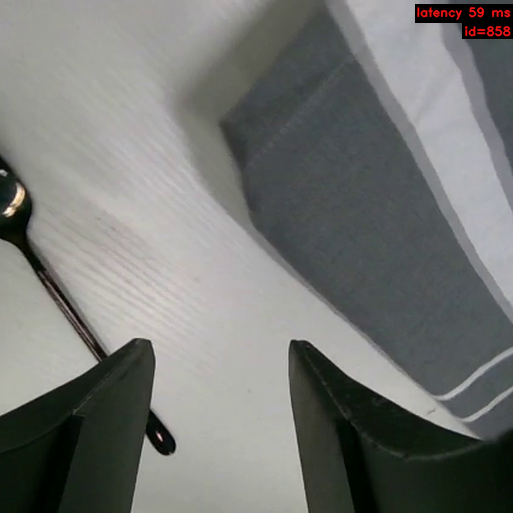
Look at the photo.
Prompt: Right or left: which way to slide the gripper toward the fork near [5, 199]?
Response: Looks like left.

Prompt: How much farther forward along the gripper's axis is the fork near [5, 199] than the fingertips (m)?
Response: Estimated 0.051 meters.

